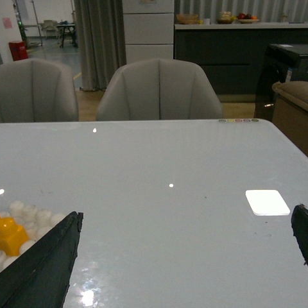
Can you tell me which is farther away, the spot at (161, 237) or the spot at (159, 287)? the spot at (161, 237)
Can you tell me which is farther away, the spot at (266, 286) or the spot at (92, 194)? the spot at (92, 194)
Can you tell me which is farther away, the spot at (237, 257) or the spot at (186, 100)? the spot at (186, 100)
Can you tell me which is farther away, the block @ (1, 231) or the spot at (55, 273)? the block @ (1, 231)
